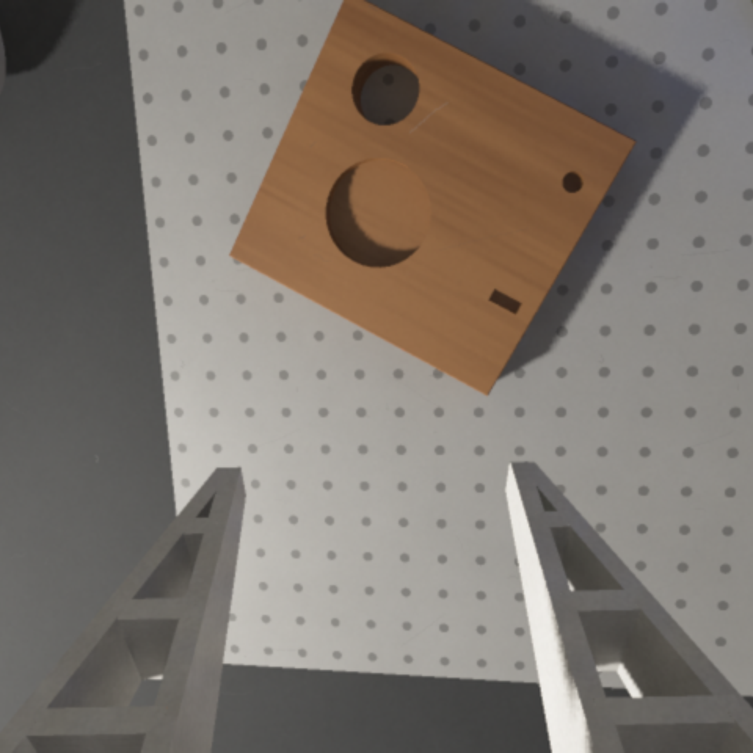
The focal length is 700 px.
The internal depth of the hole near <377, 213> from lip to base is 0.7 cm.
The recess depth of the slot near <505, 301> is 0.4 cm.
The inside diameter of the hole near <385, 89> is 2.3 cm.
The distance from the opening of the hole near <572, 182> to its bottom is 0.6 cm.
